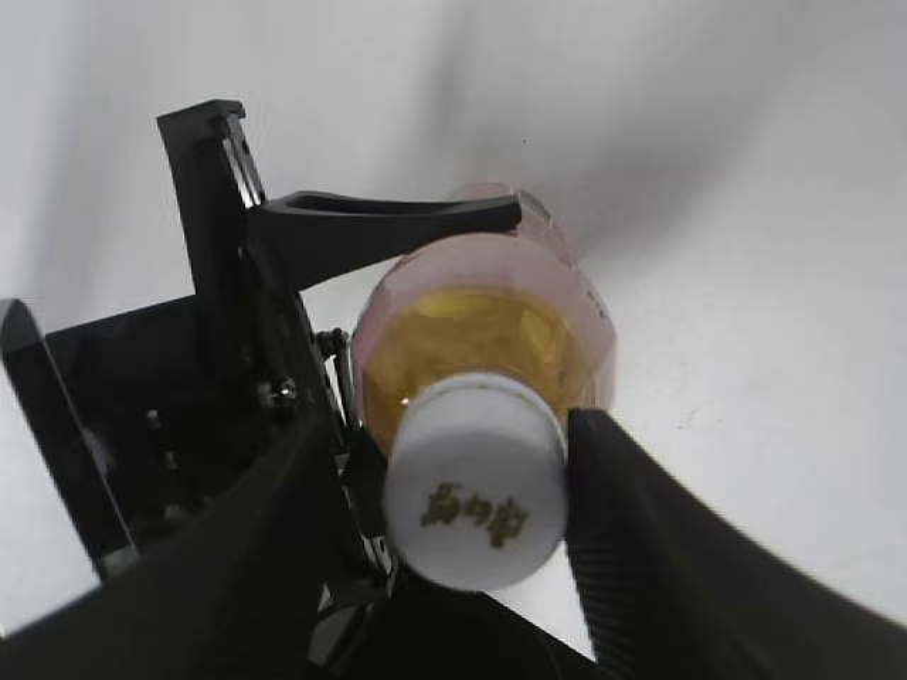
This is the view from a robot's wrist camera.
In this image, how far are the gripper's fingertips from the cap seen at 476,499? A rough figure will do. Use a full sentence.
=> The gap from the gripper tips to the cap seen at 476,499 is around 16 millimetres.
